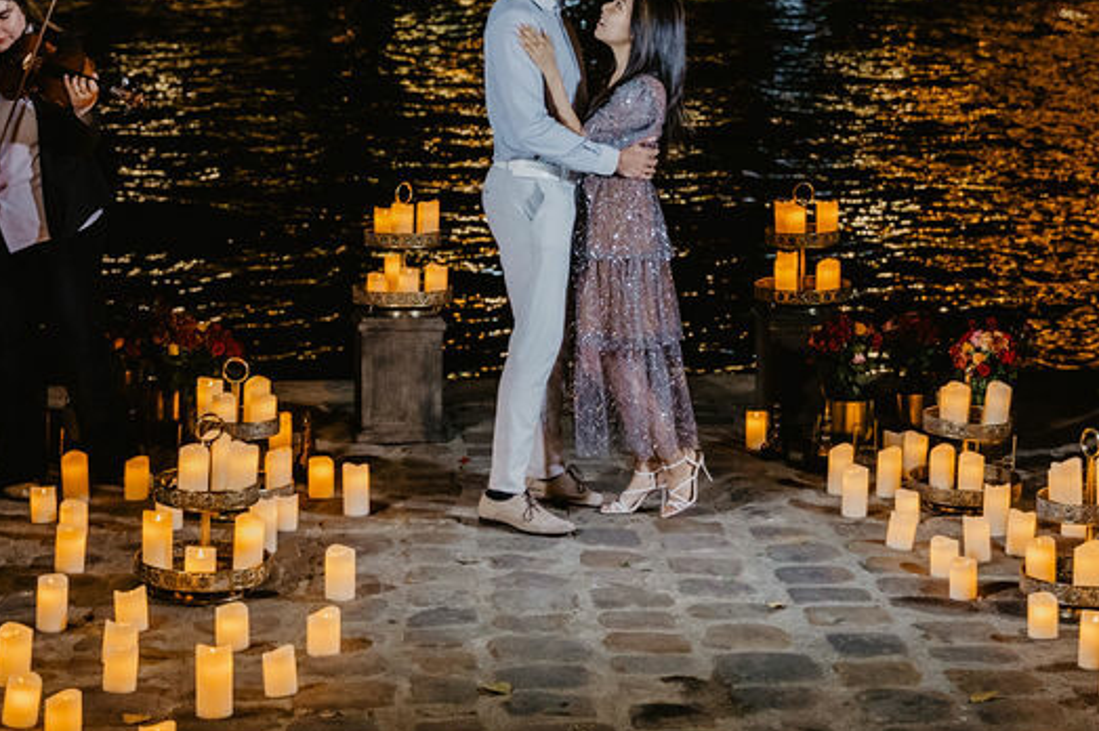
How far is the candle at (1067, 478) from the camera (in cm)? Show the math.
Opposite edges: (1071, 457), (1071, 506)
True span ≈ 16.1 cm
Span in the image = 506 - 457 = 49 px
Focal length ≈ 2200 px
Depth = focal length * true span / span in the image = 2200 * 16.1 / 49 = 722.9 cm
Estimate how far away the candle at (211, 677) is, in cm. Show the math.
Opposite edges: (213, 645), (213, 720)
True span ≈ 20.6 cm
Span in the image = 720 - 645 = 75 px
Depth = focal length * true span / span in the image = 2200 * 20.6 / 75 = 604.3 cm
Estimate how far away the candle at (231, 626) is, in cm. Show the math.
Opposite edges: (235, 600), (235, 652)
True span ≈ 14.8 cm
Span in the image = 652 - 600 = 52 px
Depth = focal length * true span / span in the image = 2200 * 14.8 / 52 = 626.2 cm
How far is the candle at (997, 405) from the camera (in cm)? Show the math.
Opposite edges: (999, 379), (994, 425)
True span ≈ 17.4 cm
Span in the image = sqrt((999 - 994)^2 + (425 - 379)^2) = 46 px
Depth = focal length * true span / span in the image = 2200 * 17.4 / 46 = 832.2 cm
